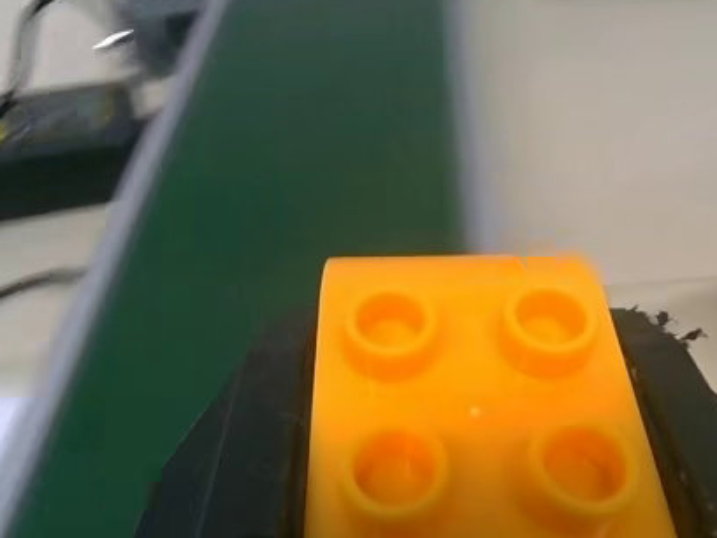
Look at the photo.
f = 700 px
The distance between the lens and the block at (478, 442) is 2.6 inches.
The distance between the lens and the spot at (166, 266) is 6.5 inches.
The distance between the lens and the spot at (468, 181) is 7.3 inches.
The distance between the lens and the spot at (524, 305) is 2.9 inches.
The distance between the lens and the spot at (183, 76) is 9.1 inches.
